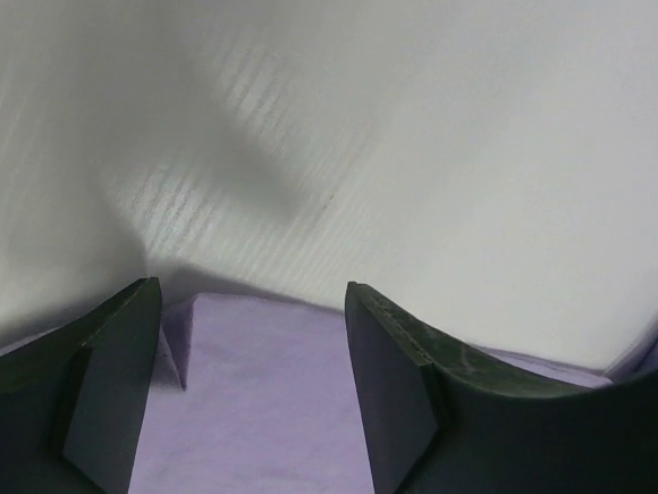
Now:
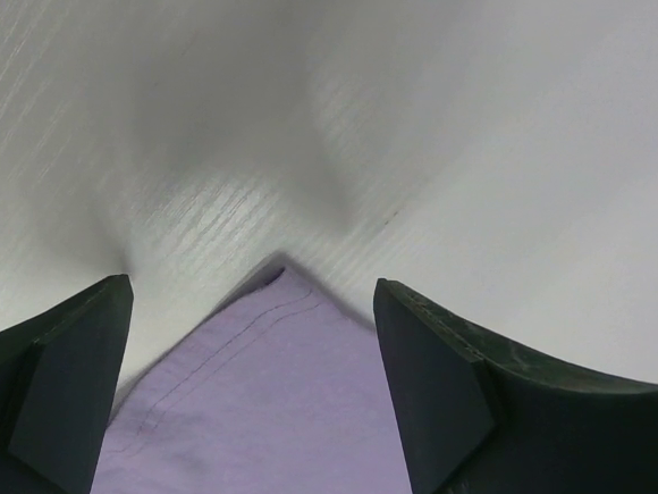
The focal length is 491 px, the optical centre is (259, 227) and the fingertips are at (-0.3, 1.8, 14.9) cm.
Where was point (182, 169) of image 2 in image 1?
[121, 173]
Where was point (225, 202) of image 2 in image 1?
[168, 204]
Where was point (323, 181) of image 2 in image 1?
[255, 178]
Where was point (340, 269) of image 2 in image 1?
[290, 261]
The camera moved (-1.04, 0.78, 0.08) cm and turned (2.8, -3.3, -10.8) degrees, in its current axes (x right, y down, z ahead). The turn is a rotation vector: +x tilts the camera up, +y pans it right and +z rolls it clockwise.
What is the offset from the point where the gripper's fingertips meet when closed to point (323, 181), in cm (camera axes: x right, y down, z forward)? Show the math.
Match in image 1: (255, 178)
Lens distortion: small
Without the rotation = (255, 178) rotated by (-2.8, 3.3, 10.8) degrees = (290, 205)
Disparity in x = 290 - 323 = -33 px
Pixels from centre = 290 - 259 = 31 px
Depth = (focal length * move right - pixels from centre * move ahead) / disparity = (491 * (-1.04) - 31 * 0.08) / (-33) = (-510.64 - 2.48) / (-33) = -513.12 / (-33) = 15.5 cm
Right of the camera = (x - centre x) * depth / focal length = (323 - 259) * 15.5 / 491 = 2.0 cm
Down from the camera = (y - centre y) * depth / focal length = (181 - 227) * 15.5 / 491 = -1.5 cm
From the fingertips = (right, down, depth) - fingertips = (2.0, -1.5, 15.5) - (-0.3, 1.8, 14.9) = (2.3, -3.3, 0.6) cm
Between the fingers? no
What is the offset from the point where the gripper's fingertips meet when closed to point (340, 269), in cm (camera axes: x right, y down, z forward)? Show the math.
Match in image 1: (290, 261)
Lens distortion: small
Without the rotation = (290, 261) rotated by (-2.8, 3.3, 10.8) degrees = (309, 293)
Disparity in x = 309 - 340 = -31 px
Pixels from centre = 309 - 259 = 50 px
Depth = (focal length * move right - pixels from centre * move ahead) / disparity = (491 * (-1.04) - 50 * 0.08) / (-31) = (-510.64 - 4) / (-31) = -514.64 / (-31) = 16.6 cm
Right of the camera = (x - centre x) * depth / focal length = (340 - 259) * 16.6 / 491 = 2.7 cm
Down from the camera = (y - centre y) * depth / focal length = (269 - 227) * 16.6 / 491 = 1.4 cm
From the fingertips = (right, down, depth) - fingertips = (2.7, 1.4, 16.6) - (-0.3, 1.8, 14.9) = (3.0, -0.4, 1.7) cm
Between the fingers? maybe
